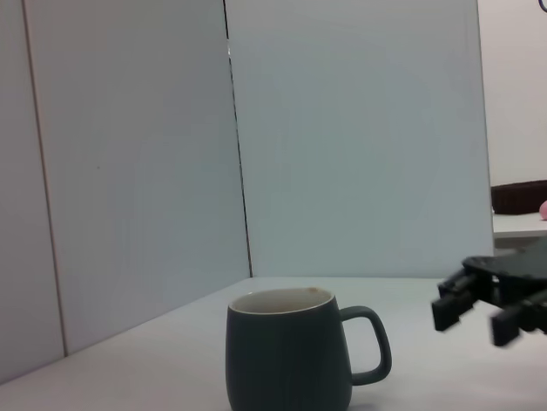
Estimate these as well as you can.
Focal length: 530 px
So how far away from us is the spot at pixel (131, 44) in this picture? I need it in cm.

68.5 centimetres

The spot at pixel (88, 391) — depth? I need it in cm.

47.9 centimetres

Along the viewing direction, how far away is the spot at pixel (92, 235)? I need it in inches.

24.3 inches

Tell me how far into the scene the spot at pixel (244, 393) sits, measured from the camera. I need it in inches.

13.2 inches

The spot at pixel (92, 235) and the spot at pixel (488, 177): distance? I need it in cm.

51.3 centimetres

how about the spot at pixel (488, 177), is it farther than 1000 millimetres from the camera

nope

